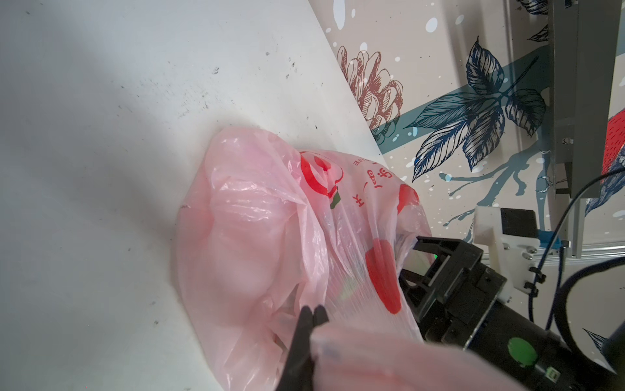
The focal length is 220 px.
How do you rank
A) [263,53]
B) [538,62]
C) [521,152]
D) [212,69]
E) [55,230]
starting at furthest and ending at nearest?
[521,152]
[538,62]
[263,53]
[212,69]
[55,230]

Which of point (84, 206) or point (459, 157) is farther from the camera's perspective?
point (459, 157)

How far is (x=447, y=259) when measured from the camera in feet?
0.56

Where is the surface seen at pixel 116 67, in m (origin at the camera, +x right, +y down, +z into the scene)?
(-0.133, -0.079, 0.150)

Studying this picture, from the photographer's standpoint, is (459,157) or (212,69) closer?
(212,69)

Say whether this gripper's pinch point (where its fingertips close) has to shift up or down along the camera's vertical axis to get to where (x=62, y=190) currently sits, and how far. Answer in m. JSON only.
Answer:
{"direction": "up", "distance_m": 0.051}

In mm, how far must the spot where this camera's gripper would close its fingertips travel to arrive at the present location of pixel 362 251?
90

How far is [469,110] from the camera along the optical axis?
0.55 metres

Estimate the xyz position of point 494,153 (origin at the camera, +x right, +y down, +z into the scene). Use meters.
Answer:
(0.506, -0.096, 0.608)

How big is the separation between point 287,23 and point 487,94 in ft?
1.60

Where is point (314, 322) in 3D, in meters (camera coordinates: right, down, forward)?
(0.001, 0.046, 0.082)

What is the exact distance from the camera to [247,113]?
24.2 cm

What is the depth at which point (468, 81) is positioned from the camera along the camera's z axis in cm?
51.5

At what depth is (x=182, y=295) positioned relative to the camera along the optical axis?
15.0 centimetres

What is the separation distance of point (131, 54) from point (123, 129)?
5.8 cm

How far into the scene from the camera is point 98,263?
121mm

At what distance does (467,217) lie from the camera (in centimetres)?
76.7

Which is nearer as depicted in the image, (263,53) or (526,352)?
(526,352)

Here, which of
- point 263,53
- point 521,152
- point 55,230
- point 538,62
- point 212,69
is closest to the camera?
point 55,230

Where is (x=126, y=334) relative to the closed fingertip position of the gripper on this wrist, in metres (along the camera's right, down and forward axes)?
(-0.104, 0.025, 0.030)

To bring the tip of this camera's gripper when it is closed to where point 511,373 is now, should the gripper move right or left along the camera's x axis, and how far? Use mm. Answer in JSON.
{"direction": "right", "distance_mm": 139}

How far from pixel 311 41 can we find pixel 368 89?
0.691ft

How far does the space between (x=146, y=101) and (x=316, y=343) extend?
186 mm

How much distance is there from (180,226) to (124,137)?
0.07 metres

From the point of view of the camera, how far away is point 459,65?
1.640 feet

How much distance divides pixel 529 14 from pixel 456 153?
306 mm

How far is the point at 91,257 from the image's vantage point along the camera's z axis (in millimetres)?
119
